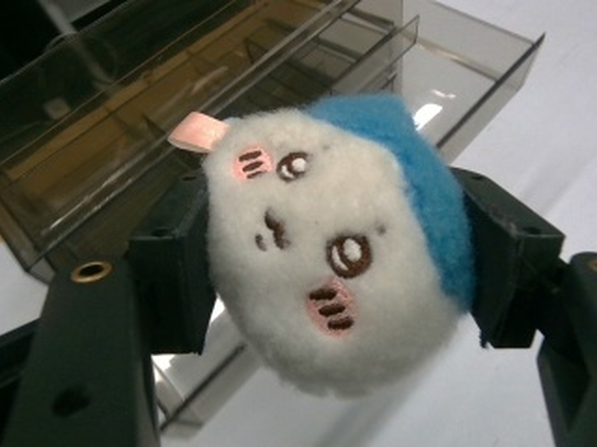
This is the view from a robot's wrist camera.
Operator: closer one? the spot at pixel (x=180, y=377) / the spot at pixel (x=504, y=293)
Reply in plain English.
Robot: In this photo, of the spot at pixel (x=180, y=377) and the spot at pixel (x=504, y=293), the one closer to the camera is the spot at pixel (x=504, y=293).
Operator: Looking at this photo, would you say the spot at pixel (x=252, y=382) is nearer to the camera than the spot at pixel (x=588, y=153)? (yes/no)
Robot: yes
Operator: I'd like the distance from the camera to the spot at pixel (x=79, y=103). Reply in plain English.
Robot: Relative to the camera, the spot at pixel (x=79, y=103) sits at a depth of 251 millimetres.
